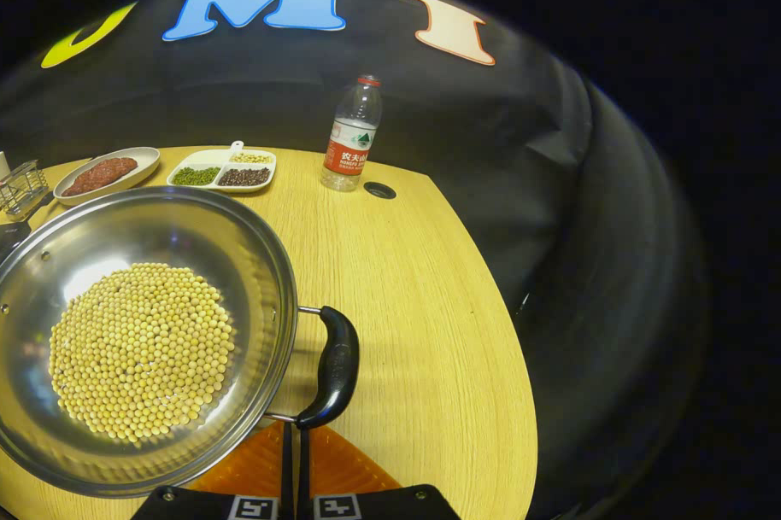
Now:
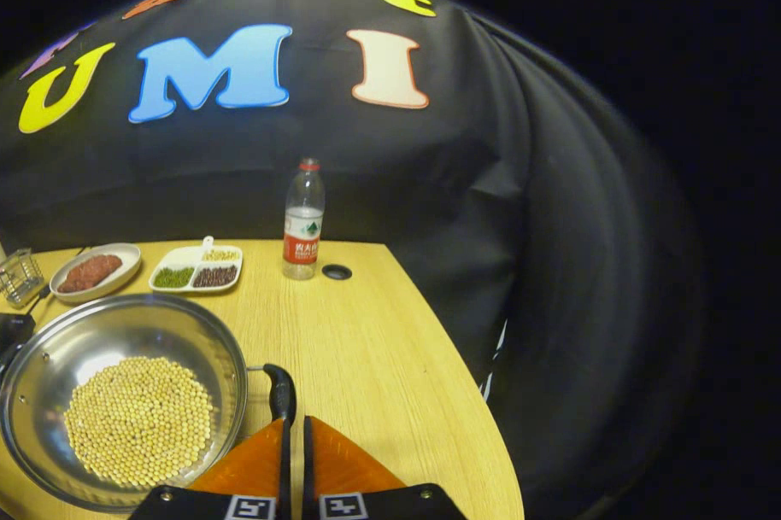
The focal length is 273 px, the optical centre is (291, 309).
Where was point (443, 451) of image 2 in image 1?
[483, 408]
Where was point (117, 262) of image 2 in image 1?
[132, 164]
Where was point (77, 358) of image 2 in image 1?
[77, 260]
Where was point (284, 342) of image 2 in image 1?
[322, 252]
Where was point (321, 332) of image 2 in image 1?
[364, 249]
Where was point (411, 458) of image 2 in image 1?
[453, 407]
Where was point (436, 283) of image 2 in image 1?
[479, 225]
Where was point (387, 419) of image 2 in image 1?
[432, 357]
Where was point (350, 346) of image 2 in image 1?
[395, 268]
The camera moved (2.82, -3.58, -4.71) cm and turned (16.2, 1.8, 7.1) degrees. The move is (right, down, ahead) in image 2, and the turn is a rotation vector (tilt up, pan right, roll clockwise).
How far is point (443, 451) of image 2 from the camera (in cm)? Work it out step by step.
Match in image 1: (483, 408)
Lens distortion: too large to triangulate
Estimated depth: about 20.6 cm
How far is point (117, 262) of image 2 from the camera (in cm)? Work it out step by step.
Match in image 1: (132, 164)
Lens distortion: too large to triangulate
Estimated depth: about 48.3 cm
